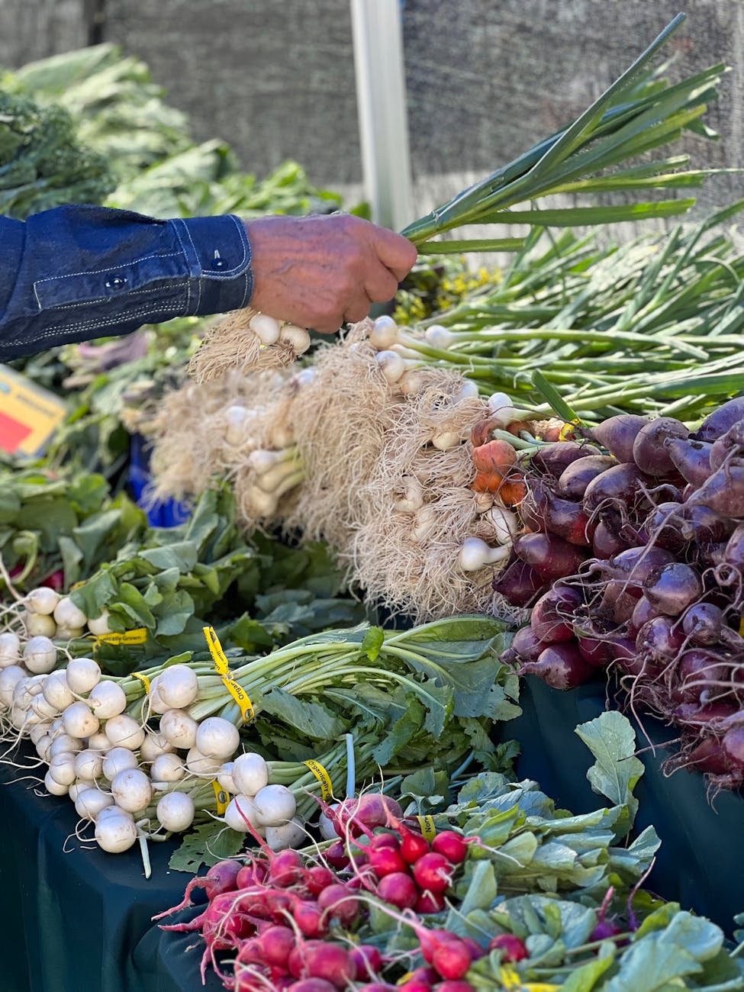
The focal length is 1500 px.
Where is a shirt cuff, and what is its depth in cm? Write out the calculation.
Position in the image: (215, 263)
Edges: (208, 217), (223, 313)
Span in the image = sqrt((223 - 208)^2 + (313 - 217)^2) = 97 px
Actual span: about 8.9 cm
Distance from the camera = focal length * actual span / span in the image = 1500 * 8.9 / 97 = 137.6 cm
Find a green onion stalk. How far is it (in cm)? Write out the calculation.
Position in the image: (589, 162)
Edges: (420, 252), (723, 70)
Span in the image = sqrt((723 - 420)^2 + (252 - 70)^2) = 353 px
Actual span: about 35.3 cm
Distance from the camera = focal length * actual span / span in the image = 1500 * 35.3 / 353 = 150.0 cm
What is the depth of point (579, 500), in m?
1.291
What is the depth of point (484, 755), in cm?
134.2
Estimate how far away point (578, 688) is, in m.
1.276
